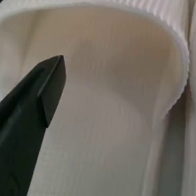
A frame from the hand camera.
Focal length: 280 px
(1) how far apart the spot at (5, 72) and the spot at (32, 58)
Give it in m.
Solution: About 0.022 m apart.
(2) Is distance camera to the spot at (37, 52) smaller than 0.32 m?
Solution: Yes.
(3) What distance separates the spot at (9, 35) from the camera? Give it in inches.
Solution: The spot at (9, 35) sits about 5.7 in away.
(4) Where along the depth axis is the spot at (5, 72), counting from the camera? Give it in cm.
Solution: Maybe 14.8 cm.
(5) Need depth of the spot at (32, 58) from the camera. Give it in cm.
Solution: Maybe 16.6 cm.
